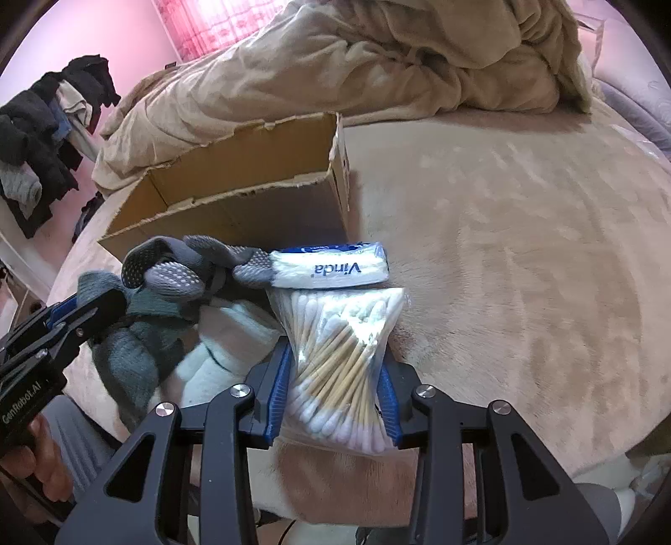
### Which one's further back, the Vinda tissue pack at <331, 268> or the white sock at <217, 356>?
white sock

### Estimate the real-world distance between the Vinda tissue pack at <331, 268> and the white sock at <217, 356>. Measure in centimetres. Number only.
8.9

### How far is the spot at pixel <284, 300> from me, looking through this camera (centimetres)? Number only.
12.1

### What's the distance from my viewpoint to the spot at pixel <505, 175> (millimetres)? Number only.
210

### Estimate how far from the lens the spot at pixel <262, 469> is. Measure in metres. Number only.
0.129

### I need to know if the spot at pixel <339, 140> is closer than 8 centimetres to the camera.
no

